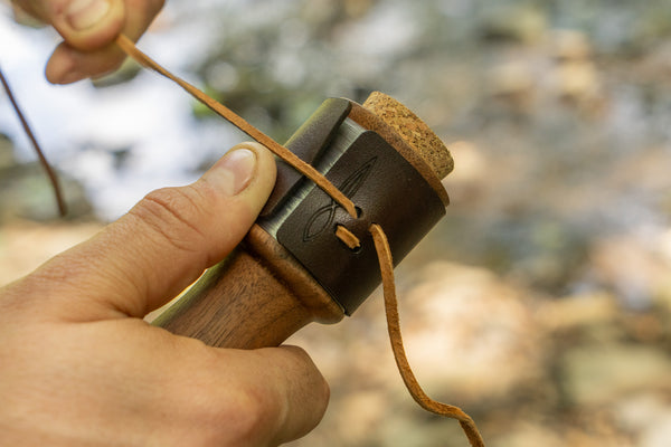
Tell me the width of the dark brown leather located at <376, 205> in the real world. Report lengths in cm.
4.4 centimeters.
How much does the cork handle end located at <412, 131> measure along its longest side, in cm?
3.4 centimeters.
